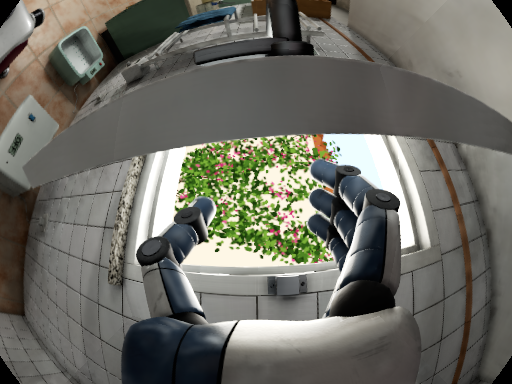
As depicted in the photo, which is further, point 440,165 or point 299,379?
point 440,165

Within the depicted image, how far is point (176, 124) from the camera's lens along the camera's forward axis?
72 mm

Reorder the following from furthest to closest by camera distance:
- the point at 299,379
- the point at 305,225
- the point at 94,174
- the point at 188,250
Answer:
the point at 305,225 → the point at 94,174 → the point at 188,250 → the point at 299,379

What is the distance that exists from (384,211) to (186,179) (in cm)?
168.7

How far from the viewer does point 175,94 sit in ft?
0.21

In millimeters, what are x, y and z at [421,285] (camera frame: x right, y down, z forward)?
(323, 182, 219)

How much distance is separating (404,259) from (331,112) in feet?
1.15

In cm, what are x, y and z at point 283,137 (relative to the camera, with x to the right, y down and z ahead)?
(24.8, -49.1, 159.0)

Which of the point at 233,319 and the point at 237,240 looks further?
the point at 237,240

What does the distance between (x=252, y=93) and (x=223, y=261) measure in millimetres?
1435

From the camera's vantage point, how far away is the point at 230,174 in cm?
156.8

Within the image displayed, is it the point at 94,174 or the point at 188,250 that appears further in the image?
the point at 94,174

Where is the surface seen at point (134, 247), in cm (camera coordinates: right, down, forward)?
(-26.6, 12.1, 32.7)

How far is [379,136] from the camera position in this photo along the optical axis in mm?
419

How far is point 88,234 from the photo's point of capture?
35.6 centimetres

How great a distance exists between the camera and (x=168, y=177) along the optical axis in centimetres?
49.1

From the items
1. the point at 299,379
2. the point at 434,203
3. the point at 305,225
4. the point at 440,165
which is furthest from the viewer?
the point at 305,225

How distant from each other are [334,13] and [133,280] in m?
2.25

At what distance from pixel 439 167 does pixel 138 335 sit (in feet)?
1.97

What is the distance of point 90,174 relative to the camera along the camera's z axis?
45.3 cm

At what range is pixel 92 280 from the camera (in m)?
0.30

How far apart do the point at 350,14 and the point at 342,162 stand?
173.3cm

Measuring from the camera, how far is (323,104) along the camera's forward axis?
0.211 ft
